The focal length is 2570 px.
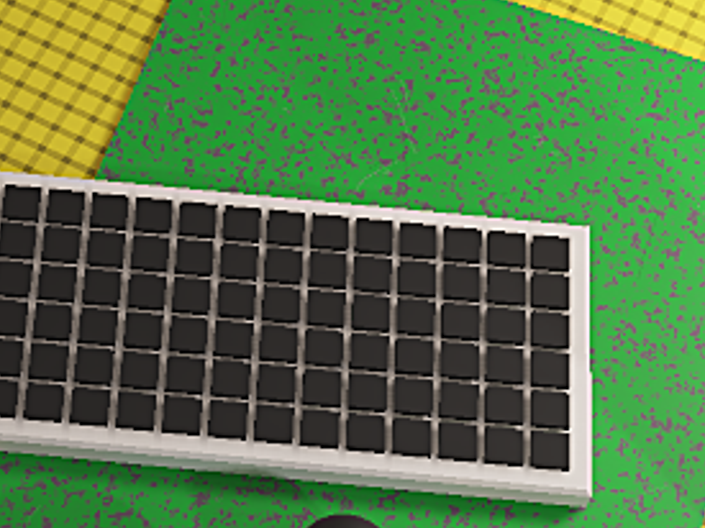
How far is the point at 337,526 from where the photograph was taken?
1.010m

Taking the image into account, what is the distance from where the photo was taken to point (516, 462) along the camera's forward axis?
3.482 feet

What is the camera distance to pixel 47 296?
1073mm

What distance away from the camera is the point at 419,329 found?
108.8 centimetres

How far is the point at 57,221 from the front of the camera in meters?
1.093

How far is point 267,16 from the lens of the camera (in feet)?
3.876
